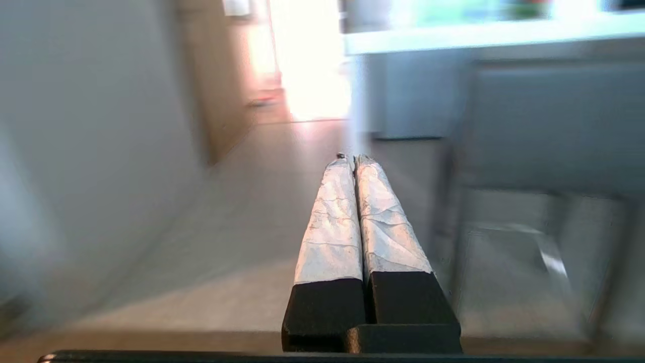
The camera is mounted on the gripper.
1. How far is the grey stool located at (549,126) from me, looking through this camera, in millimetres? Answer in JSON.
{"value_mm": 611}
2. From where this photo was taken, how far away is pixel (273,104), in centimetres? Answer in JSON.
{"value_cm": 388.7}
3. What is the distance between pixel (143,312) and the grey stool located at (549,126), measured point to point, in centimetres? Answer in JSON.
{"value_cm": 136.6}
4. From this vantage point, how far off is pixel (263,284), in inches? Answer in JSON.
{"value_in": 49.7}
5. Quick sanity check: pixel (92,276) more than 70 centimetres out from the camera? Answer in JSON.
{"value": true}
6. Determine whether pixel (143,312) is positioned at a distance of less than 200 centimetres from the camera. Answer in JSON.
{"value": true}
